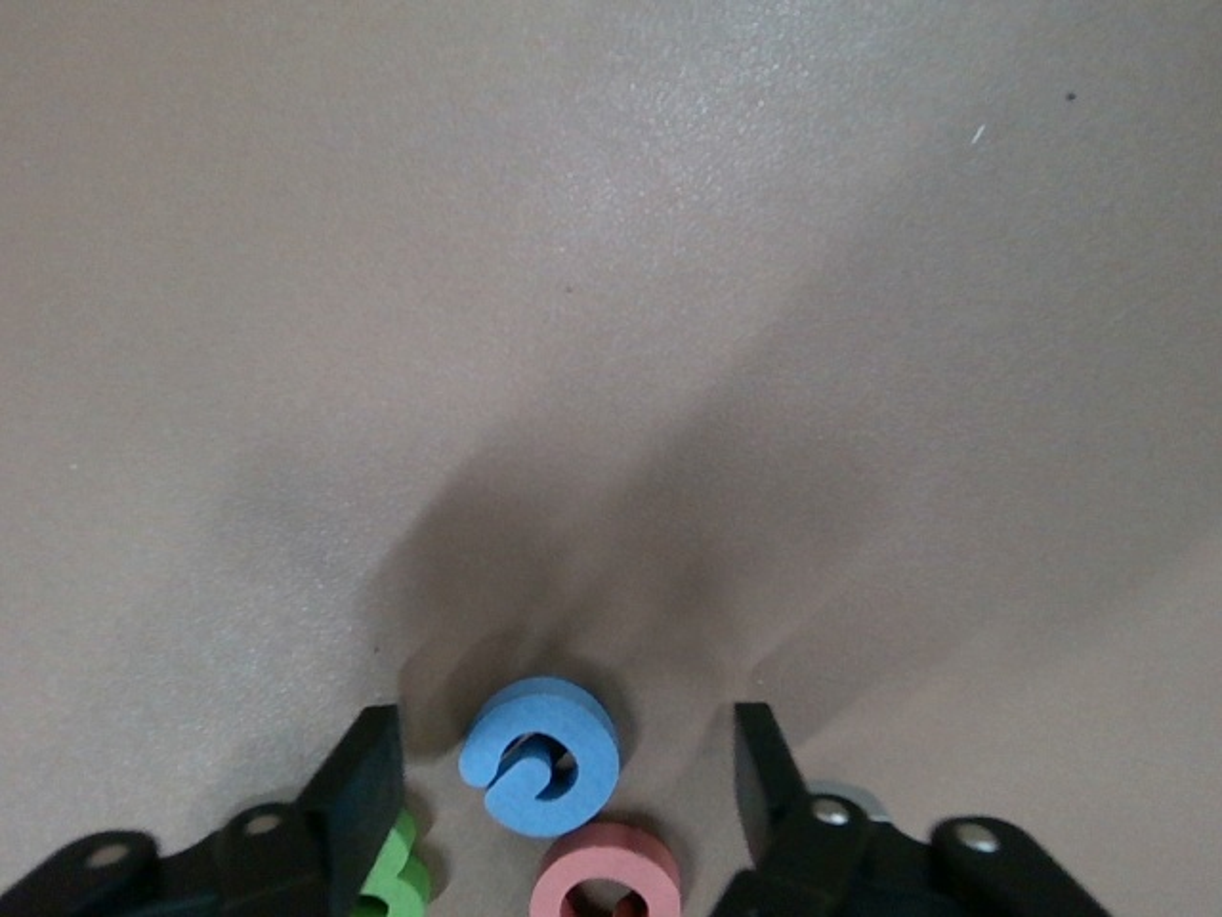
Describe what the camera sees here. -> Two black gripper fingers reach in from the bottom corners over a plain beige-grey surface. Blue, pink-red and green shaped pieces lie near the bottom, between or beside the fingers. The rest of the surface is mostly bare, with soft shadows and a few tiny specks.
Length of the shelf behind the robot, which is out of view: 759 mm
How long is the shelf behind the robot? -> The shelf behind the robot is 759 mm long.
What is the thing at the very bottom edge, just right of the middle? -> A curved pink-red piece, partly cut off
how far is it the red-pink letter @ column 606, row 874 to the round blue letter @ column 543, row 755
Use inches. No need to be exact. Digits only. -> 1
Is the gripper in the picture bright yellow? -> No, the gripper is black.
